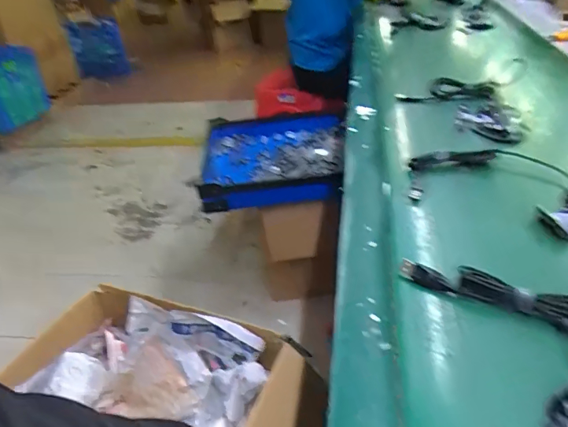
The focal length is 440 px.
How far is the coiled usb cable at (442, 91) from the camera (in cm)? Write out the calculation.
Edge pixels: (395, 94), (497, 89)
Real size ≈ 17.8 cm
Size in pixels = √((497 − 395)² + (94 − 89)²) = 102 px
Depth = focal length × real size ÷ size in pixels = 440 × 17.8 ÷ 102 = 76.8 cm
